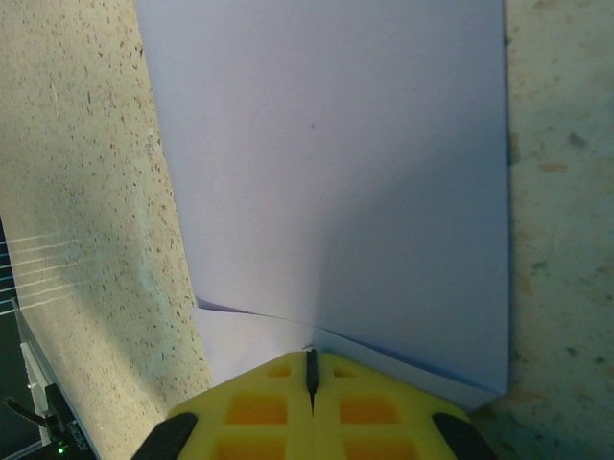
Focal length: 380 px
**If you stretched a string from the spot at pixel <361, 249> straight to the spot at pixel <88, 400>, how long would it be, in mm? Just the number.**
333

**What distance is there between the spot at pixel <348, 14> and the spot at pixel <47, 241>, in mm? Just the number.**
328

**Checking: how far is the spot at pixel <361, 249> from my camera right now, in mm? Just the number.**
79

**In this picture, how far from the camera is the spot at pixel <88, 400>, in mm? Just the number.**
311

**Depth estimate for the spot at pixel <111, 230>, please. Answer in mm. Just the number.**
187

